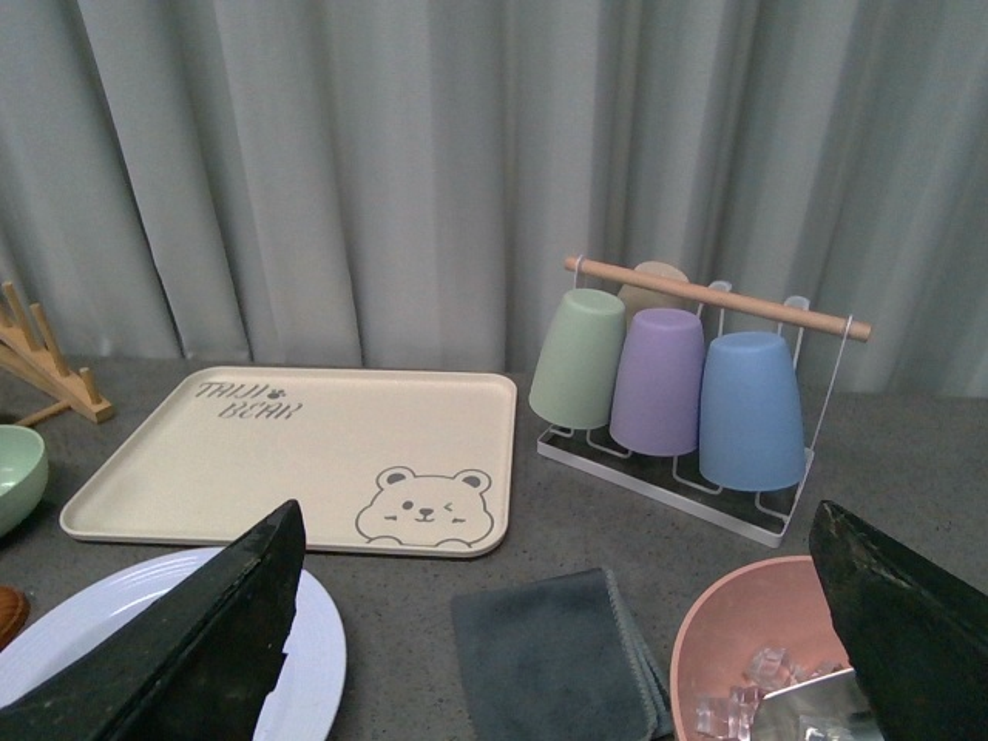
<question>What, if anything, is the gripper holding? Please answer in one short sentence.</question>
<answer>The gripper is not holding anything.</answer>
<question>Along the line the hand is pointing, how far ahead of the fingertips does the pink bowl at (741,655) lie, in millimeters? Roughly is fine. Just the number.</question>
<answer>158</answer>
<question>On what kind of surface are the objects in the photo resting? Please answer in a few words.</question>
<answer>A dark grey, speckled surface</answer>
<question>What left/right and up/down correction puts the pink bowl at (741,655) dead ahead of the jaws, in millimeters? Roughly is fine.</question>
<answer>139 to the right and 257 down</answer>
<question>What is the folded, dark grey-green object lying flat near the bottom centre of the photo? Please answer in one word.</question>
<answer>Cloth</answer>
